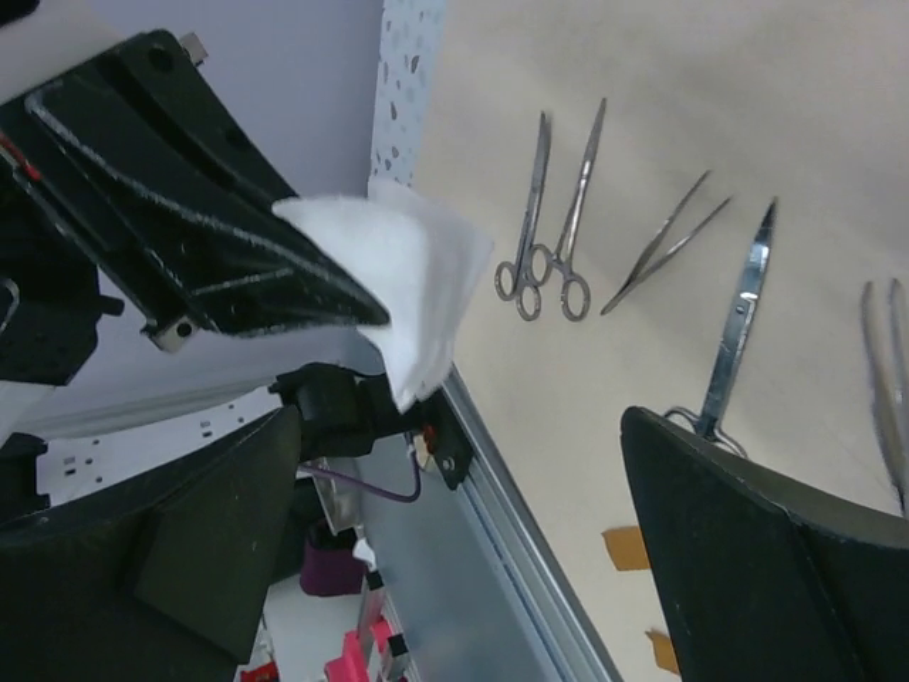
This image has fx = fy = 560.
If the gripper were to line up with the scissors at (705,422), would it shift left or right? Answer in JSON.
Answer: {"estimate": "right"}
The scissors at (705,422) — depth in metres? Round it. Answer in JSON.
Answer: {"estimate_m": 0.27}
